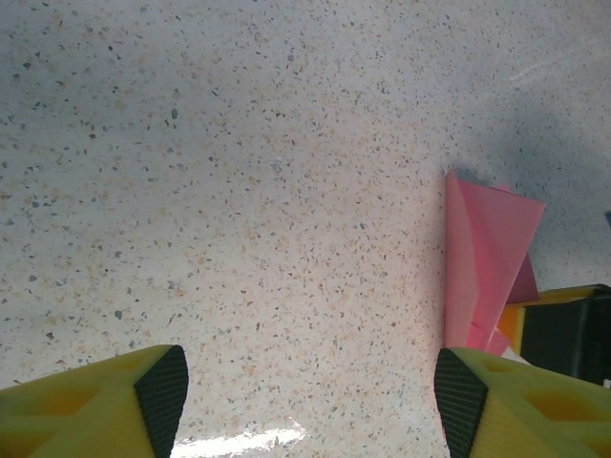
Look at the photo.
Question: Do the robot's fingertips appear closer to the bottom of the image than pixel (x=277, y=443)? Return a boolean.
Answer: false

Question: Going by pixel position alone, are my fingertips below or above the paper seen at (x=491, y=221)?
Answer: below

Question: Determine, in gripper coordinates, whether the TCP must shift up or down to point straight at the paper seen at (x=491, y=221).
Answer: down

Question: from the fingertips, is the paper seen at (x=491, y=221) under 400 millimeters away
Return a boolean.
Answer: true

